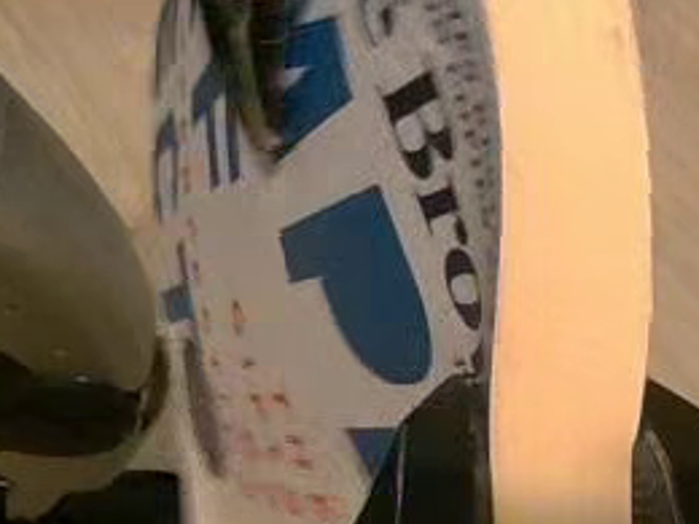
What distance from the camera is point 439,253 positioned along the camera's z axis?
12.6 centimetres

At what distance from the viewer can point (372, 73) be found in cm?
13.6

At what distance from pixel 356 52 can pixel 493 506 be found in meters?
0.075

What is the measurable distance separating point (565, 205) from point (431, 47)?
3.9cm

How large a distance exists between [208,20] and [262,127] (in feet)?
0.061

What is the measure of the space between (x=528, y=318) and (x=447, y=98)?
3.6cm

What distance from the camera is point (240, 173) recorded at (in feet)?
0.634

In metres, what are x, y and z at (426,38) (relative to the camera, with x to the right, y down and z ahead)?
(0.008, -0.024, 0.115)

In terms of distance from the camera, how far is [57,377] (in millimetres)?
509

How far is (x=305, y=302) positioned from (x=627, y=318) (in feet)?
0.318

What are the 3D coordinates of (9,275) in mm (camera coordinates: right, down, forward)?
(-126, 5, 421)

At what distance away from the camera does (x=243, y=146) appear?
188 millimetres

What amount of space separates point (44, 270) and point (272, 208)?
268 millimetres

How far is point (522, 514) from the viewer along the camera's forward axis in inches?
3.21

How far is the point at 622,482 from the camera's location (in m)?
0.081

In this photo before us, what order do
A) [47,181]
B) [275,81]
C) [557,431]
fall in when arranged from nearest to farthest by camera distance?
[557,431]
[275,81]
[47,181]

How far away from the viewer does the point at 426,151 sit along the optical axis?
12.3 cm

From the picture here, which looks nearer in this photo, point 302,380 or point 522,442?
point 522,442

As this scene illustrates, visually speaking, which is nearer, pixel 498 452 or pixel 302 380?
pixel 498 452

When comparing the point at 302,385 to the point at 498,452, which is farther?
the point at 302,385

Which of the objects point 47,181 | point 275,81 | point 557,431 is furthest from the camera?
point 47,181

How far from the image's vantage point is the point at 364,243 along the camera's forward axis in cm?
14.9

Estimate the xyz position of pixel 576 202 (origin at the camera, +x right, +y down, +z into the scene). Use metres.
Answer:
(0.017, -0.004, 0.081)
